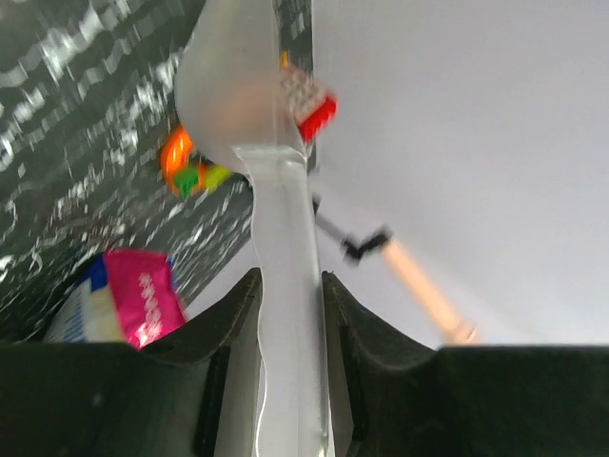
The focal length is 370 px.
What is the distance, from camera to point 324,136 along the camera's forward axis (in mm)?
856

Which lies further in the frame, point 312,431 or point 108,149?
point 108,149

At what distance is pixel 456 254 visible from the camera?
84.5 cm

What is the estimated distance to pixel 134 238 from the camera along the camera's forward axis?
564mm

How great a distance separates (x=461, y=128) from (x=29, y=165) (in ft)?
1.708

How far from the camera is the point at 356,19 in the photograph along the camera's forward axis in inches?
19.74

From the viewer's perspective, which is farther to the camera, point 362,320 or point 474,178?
point 474,178

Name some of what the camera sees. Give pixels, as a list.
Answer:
- clear plastic scoop [280, 238]

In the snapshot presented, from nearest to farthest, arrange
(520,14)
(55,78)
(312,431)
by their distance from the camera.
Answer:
(312,431)
(55,78)
(520,14)

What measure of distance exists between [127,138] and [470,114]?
0.432 meters

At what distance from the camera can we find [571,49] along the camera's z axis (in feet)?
1.117

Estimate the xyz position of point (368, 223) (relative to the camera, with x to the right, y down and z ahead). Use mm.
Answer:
(195, -23, 1024)

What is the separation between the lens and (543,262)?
0.628 m

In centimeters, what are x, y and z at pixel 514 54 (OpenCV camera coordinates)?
(22.5, -18.4, 38.3)

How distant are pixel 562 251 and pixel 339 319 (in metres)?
0.625

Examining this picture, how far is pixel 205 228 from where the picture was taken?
28.79 inches

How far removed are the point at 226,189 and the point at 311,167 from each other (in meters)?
0.380

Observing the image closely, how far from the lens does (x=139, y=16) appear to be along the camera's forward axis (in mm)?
336
